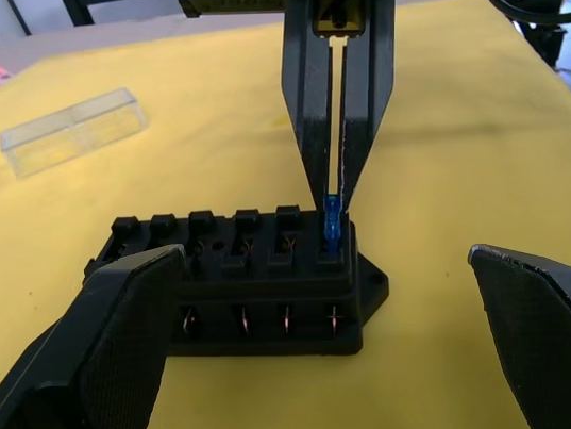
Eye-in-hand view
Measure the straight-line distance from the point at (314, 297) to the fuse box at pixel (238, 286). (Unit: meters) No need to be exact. 0.02 meters
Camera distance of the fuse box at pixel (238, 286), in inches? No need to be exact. 5 inches
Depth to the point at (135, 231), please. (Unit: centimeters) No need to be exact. 14 centimeters
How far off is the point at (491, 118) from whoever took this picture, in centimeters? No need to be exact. 23 centimeters
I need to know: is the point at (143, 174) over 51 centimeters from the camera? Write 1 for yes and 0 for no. 0
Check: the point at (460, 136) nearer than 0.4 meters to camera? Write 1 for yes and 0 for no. 1
